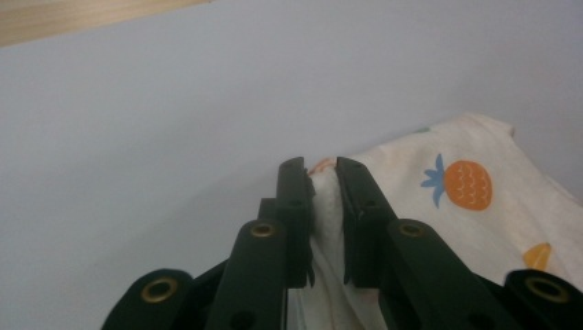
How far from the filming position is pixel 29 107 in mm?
144

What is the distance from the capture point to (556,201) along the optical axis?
0.467 ft

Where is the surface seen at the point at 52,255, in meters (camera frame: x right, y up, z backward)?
(-0.088, -0.033, -0.108)

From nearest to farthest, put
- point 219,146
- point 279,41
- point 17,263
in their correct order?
point 17,263
point 219,146
point 279,41

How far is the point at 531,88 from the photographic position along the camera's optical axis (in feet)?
0.71

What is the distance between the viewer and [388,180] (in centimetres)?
12.5

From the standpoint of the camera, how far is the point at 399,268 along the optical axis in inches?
2.47

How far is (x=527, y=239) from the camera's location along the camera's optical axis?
4.97 inches

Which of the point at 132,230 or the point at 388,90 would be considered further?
the point at 388,90

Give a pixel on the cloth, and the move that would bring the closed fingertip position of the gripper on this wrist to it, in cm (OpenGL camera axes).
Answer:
(475,206), offset (7.7, -1.2, -2.6)

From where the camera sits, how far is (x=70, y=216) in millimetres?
117

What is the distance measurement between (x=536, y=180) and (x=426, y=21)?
164 mm

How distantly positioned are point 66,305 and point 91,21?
8.32 inches

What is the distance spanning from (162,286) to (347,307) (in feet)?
0.17

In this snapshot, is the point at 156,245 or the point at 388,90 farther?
the point at 388,90

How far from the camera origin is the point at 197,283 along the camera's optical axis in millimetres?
62

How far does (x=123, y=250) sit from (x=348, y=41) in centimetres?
19.3

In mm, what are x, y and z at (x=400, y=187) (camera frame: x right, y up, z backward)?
(46, -9, -126)
